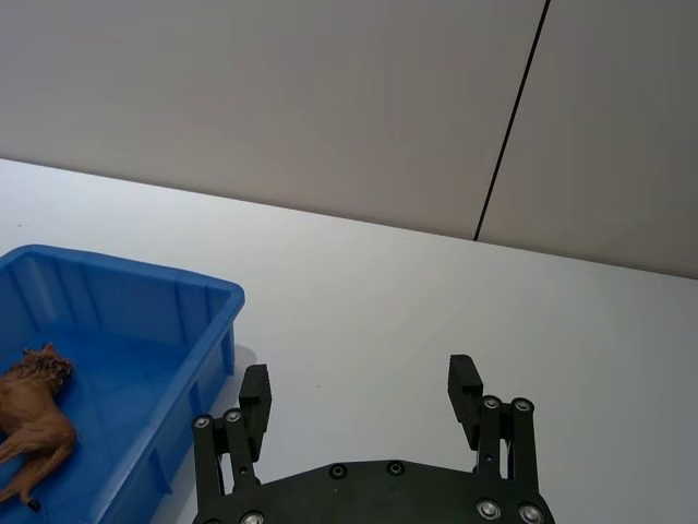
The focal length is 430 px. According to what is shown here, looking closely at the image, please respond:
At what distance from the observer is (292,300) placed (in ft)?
1.342

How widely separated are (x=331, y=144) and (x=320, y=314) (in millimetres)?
210

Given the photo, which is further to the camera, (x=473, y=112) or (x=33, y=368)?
(x=473, y=112)

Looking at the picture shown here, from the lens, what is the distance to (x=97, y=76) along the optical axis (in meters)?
0.508

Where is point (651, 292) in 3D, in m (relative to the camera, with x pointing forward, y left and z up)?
(0.465, -0.332, -0.032)

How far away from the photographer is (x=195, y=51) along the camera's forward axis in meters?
0.470

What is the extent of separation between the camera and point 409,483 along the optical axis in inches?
4.26

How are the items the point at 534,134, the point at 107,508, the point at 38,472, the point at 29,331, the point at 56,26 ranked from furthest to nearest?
the point at 56,26 → the point at 534,134 → the point at 29,331 → the point at 38,472 → the point at 107,508

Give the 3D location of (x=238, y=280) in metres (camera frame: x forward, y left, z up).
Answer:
(0.426, 0.108, -0.017)

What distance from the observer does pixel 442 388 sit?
1.131 feet

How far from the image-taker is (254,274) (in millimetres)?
435

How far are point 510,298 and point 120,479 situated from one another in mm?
370

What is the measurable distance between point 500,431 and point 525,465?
0.049ft

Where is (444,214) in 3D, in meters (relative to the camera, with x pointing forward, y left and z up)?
(0.516, -0.116, 0.058)

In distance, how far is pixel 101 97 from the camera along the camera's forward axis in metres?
0.521

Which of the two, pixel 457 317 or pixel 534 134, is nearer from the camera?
pixel 457 317

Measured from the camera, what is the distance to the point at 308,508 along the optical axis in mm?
104

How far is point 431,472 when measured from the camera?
111 millimetres

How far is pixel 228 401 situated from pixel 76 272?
0.149 m

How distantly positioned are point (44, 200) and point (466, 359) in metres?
0.538

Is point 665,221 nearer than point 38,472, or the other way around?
point 38,472

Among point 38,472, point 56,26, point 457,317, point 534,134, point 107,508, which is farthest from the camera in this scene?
point 56,26

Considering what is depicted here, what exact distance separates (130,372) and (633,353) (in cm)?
43.3
